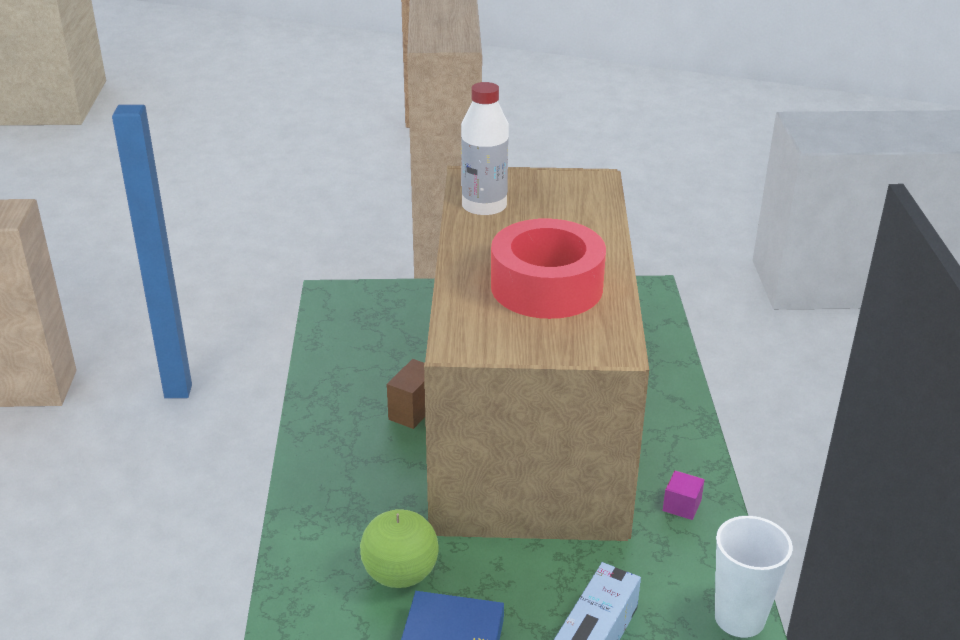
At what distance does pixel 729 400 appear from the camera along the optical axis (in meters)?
2.825

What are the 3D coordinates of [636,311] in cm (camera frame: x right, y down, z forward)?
(15.6, -0.8, 118.3)

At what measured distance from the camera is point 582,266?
45.75 inches

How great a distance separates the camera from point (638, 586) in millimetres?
1127

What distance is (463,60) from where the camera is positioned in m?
2.341

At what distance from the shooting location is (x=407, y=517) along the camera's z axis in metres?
1.154

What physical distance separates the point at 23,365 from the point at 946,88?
3212 millimetres

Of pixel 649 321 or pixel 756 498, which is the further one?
pixel 756 498

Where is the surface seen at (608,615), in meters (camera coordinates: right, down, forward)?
(0.118, 0.271, 1.085)

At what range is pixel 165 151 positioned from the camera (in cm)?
388.9

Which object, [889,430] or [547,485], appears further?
[889,430]

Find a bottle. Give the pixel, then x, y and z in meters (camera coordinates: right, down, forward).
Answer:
(484, 152), at (0.005, -0.183, 1.297)

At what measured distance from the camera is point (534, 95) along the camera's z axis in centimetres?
427.2

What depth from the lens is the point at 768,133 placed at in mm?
4024

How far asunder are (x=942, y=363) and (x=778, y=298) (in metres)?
1.710

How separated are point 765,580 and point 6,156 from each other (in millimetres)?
3402

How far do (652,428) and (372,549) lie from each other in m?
0.397

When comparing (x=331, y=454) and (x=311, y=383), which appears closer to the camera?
(x=331, y=454)

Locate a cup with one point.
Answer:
(746, 584)
